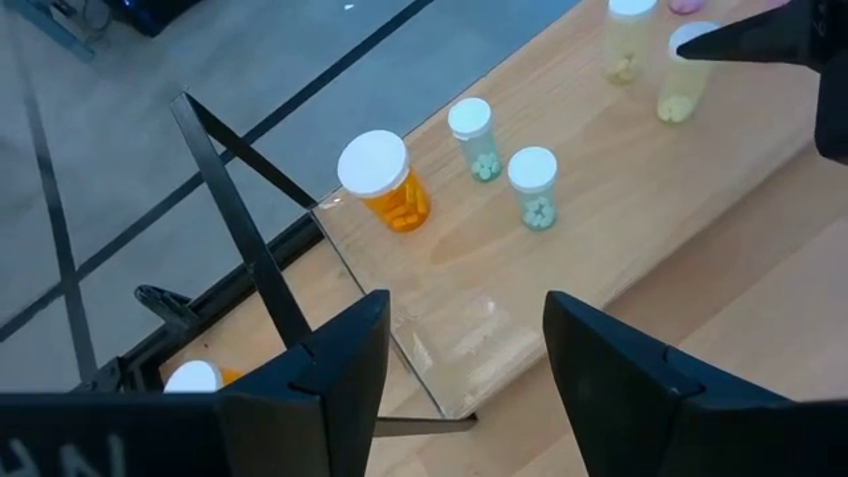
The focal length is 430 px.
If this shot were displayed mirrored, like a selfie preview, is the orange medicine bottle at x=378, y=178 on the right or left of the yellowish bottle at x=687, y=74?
right
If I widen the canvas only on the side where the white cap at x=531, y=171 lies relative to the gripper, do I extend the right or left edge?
right
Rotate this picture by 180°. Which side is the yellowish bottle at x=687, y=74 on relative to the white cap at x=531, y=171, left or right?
left
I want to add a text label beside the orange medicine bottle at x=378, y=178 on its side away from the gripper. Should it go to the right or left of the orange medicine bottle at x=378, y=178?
left
